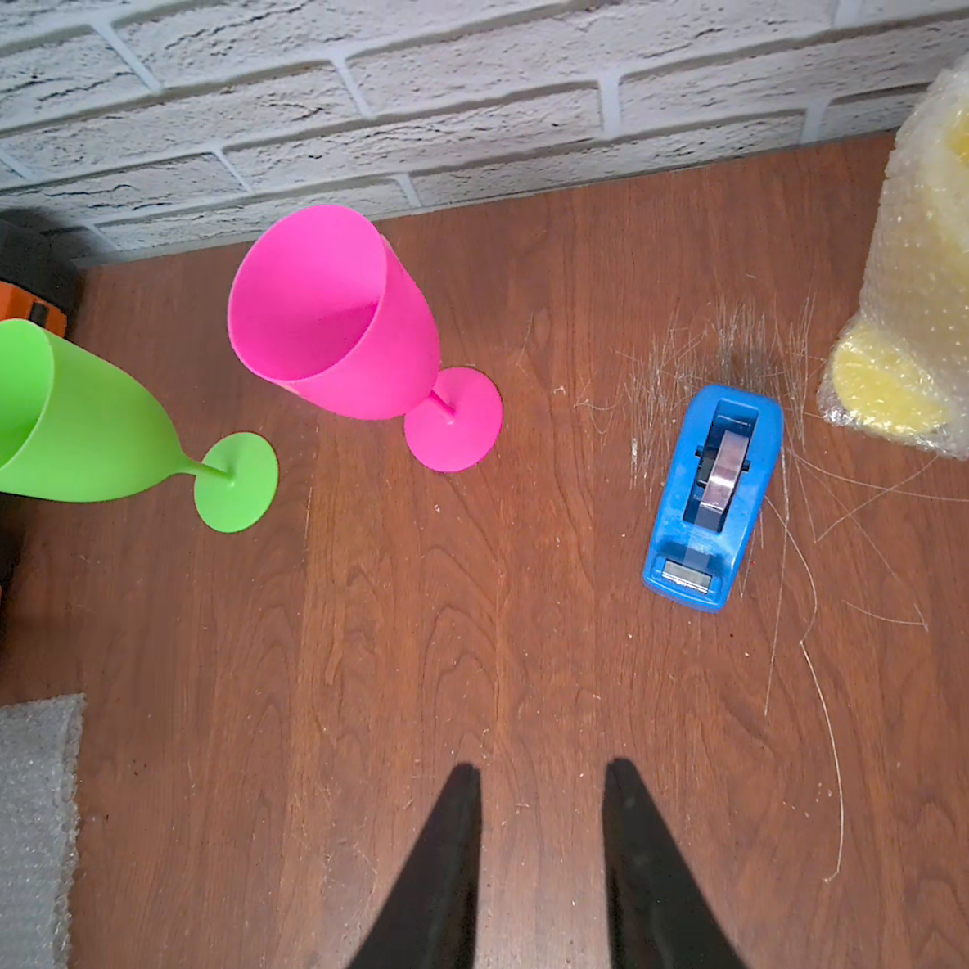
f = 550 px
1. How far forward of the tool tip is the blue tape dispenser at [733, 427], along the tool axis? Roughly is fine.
Around 23cm forward.
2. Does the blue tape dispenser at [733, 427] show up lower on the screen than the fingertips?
No.
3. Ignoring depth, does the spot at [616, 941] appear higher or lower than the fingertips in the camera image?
In the camera image, the spot at [616, 941] appears lower than the fingertips.
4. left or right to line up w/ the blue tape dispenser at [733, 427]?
Right for the blue tape dispenser at [733, 427].
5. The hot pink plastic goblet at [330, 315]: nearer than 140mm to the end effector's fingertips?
no
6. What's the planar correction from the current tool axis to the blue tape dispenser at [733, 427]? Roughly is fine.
Move 10cm right and 3cm down.
